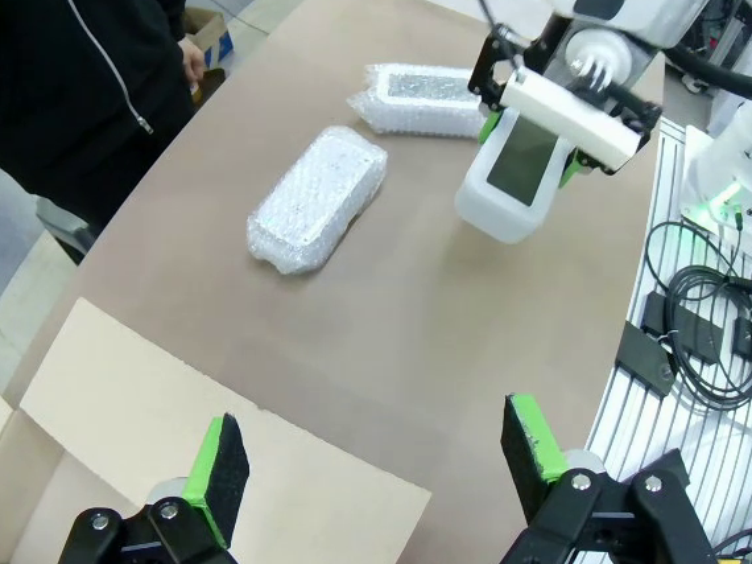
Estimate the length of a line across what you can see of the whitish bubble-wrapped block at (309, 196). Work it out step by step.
Actual size ≈ 8.8 cm
Opposite edges: (283, 176), (349, 226)
Size in the image = √((349 − 283)² + (226 − 176)²) = 83 px
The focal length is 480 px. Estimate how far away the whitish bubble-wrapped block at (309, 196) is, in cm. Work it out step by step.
Distance from the camera = focal length × actual size ÷ size in the image = 480 × 8.8 ÷ 83 = 50.9 cm
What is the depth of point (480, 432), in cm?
43.2
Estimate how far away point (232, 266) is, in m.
0.513
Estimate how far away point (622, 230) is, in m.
0.509
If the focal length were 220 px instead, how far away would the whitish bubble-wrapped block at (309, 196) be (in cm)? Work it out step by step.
Distance from the camera = focal length × actual size ÷ size in the image = 220 × 8.8 ÷ 83 = 23.3 cm
